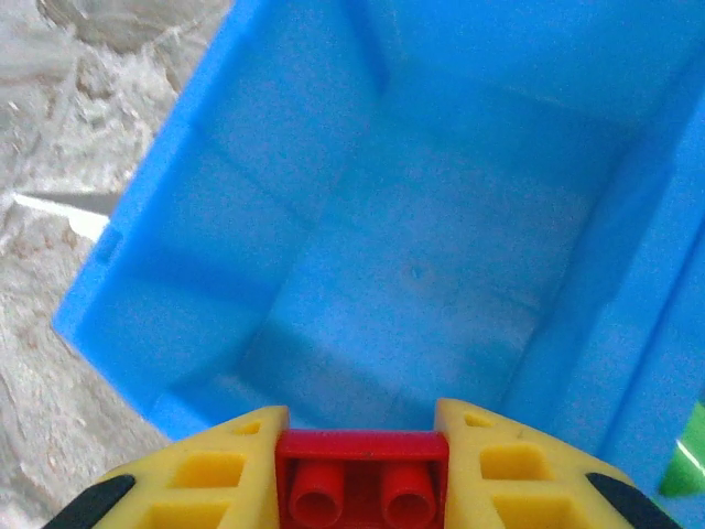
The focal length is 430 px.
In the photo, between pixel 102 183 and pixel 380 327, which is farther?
pixel 102 183

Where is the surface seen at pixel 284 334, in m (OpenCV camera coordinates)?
(-0.037, 0.037, 0.232)

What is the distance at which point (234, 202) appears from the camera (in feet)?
0.570

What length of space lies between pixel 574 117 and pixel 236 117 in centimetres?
16.1

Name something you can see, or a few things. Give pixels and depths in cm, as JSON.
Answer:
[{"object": "red lego", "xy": [361, 474], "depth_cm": 8.0}]

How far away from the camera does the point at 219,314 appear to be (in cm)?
19.8

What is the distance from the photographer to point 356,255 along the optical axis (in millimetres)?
231

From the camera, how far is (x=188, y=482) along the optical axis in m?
0.071

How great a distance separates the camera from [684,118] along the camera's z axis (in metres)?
0.109

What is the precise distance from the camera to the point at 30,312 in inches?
11.35

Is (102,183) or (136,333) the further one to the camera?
(102,183)

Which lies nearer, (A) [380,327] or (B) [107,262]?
(B) [107,262]

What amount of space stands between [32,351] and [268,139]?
9.13 inches

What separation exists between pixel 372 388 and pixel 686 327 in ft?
0.478

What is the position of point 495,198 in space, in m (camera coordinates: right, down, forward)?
(0.071, -0.033, 0.217)

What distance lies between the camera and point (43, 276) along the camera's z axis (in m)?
0.292

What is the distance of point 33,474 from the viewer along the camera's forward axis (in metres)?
0.260
